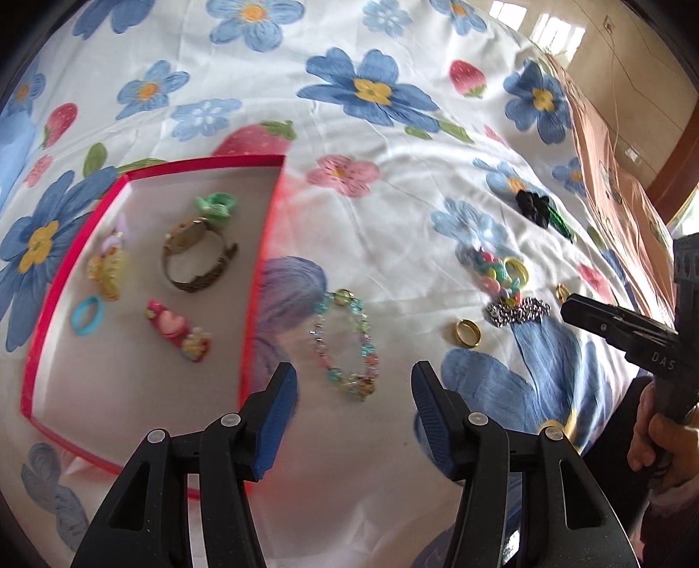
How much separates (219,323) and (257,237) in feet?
0.26

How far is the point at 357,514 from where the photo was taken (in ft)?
0.34

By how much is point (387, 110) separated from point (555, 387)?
48.4 centimetres

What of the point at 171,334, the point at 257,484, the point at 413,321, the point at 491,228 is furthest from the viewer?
the point at 491,228

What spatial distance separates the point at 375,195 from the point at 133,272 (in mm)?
245

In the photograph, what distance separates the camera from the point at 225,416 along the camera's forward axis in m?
0.07

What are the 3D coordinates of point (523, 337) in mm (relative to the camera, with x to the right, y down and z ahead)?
(145, 33, 196)

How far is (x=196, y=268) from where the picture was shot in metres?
0.18

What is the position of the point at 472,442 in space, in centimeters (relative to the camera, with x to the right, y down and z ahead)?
(3.5, 4.3, 6.7)

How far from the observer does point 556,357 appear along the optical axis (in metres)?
0.19

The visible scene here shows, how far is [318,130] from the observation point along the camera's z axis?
30.7 cm

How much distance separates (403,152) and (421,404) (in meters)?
0.33

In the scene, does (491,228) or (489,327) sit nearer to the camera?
(489,327)

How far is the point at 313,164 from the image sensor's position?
27.7 cm

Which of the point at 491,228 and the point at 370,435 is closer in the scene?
the point at 370,435

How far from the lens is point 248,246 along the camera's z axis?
0.661ft

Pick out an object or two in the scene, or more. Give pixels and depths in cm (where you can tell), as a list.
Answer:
- blue ring (86,316)
- pink heart clip (177,330): 14.7 cm
- bed sheet (393,209): 25.7 cm
- purple clip (120,226)
- yellow clip (105,270)
- watch (197,258): 19.0 cm

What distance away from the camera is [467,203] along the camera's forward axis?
0.29m
